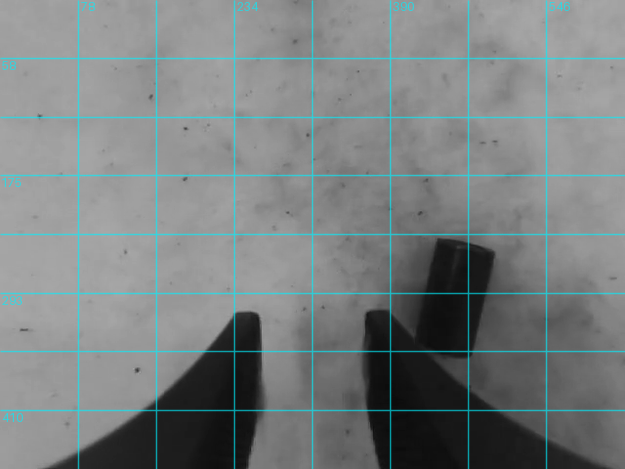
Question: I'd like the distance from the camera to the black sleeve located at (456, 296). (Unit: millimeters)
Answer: Depth: 144 mm.

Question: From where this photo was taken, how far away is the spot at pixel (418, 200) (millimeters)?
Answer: 159 mm.

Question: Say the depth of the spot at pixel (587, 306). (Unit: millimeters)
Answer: Roughly 154 mm.

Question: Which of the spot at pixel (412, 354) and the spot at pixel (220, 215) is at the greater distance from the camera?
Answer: The spot at pixel (220, 215).

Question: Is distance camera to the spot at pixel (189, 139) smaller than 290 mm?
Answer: yes

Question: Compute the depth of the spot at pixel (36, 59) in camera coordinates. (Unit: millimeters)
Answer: The camera is 175 mm from the spot at pixel (36, 59).

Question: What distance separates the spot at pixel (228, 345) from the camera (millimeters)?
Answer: That's 96 mm.

